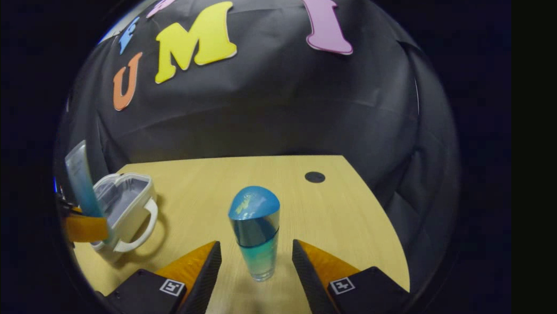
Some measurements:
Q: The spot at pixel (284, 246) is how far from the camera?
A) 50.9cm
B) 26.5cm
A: B
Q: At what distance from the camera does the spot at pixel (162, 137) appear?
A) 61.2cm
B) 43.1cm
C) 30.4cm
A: A
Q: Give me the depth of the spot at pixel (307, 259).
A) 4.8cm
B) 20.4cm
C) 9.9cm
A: C
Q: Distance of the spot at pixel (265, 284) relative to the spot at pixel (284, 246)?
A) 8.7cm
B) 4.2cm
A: A
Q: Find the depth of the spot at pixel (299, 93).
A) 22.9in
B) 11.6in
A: A
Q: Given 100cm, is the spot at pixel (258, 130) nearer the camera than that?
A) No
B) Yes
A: B
